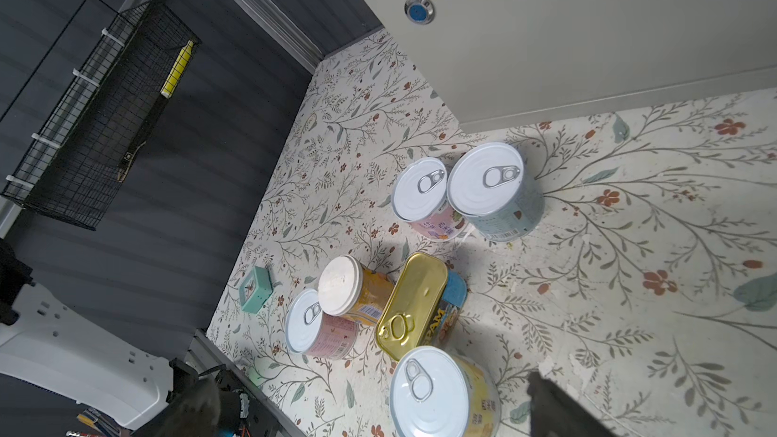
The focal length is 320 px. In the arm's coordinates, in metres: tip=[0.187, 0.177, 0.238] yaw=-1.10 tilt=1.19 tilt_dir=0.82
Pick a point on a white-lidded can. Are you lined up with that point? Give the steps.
White-lidded can: at (318, 334)
Spot straight below the gripper: (566, 424)
Gap right in the image ~ -0.222 m
Gap up in the image ~ 0.091 m
Image right, in the arm's axes = (cos(yaw), sin(yaw)) = (cos(-1.10), sin(-1.10)) = (0.454, -0.891)
Image up, in the arm's axes = (-sin(yaw), cos(yaw)) = (0.891, 0.454)
Move = gap right * image right + gap up * image up = -0.222 * (0.454, -0.891) + 0.091 * (0.891, 0.454) = (-0.020, 0.239) m
Target = tip + move = (0.187, 0.177) + (-0.020, 0.239) = (0.167, 0.416) m
Length of the move = sqrt((-0.020)**2 + 0.239**2) = 0.240 m
Lined up (within 0.02 m)? 0.240 >= 0.02, so no
